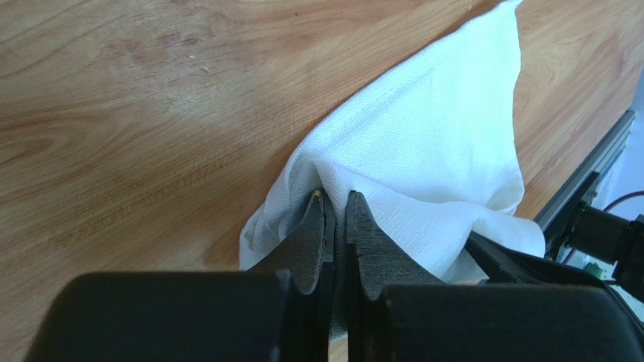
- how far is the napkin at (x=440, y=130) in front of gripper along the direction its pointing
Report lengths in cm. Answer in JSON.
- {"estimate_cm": 5.7}
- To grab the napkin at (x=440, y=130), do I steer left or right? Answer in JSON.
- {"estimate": "right"}
